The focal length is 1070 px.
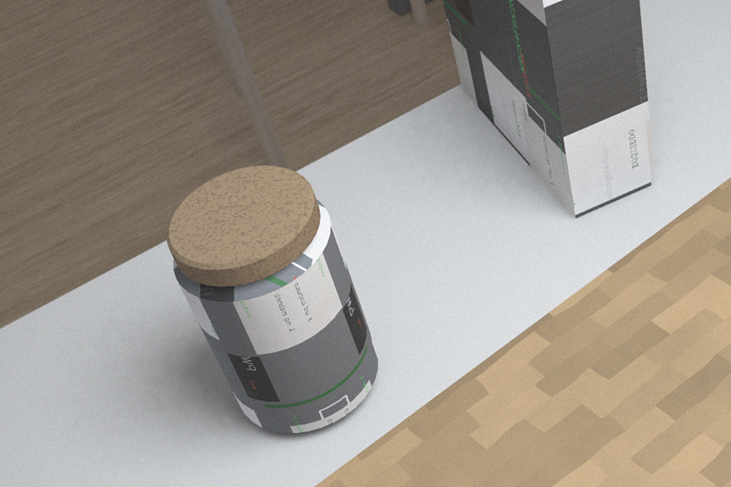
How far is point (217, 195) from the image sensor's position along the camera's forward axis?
0.533 meters

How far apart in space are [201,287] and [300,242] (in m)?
0.053

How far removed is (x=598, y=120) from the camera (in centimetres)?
60.7

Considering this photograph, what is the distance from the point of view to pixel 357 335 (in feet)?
1.827

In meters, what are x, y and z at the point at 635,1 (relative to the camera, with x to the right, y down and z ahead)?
(0.143, -0.129, 0.568)

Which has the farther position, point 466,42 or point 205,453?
point 466,42

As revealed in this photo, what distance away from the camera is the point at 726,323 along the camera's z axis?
1.833 feet

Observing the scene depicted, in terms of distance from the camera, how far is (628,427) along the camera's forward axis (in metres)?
0.526

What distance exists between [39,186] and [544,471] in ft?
5.488

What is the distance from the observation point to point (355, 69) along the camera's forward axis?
2.056 meters

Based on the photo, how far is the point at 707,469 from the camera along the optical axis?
498 millimetres

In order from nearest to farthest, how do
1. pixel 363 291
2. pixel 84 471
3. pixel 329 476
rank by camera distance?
pixel 329 476 < pixel 84 471 < pixel 363 291

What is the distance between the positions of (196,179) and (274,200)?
1419 mm

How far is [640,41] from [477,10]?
0.116m

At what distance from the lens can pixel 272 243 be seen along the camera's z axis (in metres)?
0.495

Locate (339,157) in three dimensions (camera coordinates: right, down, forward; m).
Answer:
(-0.018, -0.060, 0.751)

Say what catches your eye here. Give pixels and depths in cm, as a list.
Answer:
- jar [274, 297]: 50.4 cm

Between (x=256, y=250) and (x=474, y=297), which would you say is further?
(x=474, y=297)
